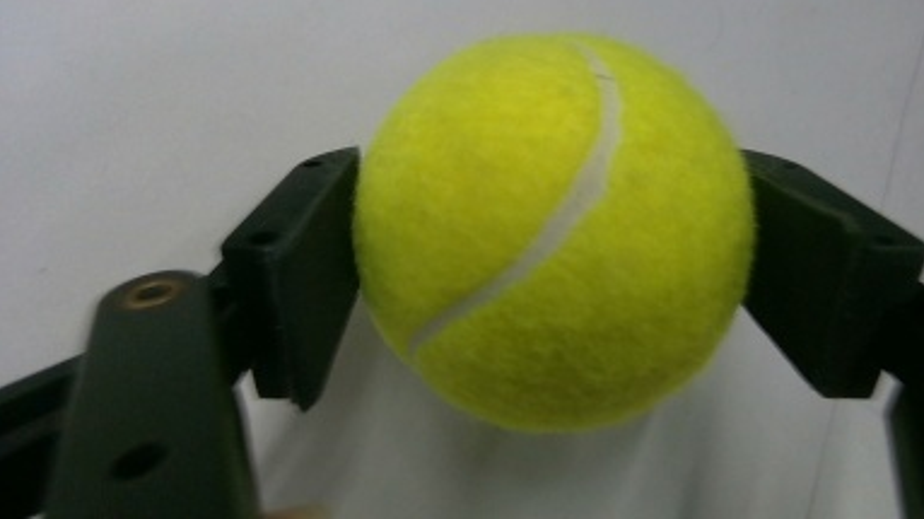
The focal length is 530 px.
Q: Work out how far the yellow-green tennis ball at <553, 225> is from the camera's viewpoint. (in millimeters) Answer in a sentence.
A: Relative to the camera, the yellow-green tennis ball at <553, 225> sits at a depth of 68 mm.
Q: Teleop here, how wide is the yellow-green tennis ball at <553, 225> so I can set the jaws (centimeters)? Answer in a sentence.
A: Edge to edge, the yellow-green tennis ball at <553, 225> spans 6.2 cm.
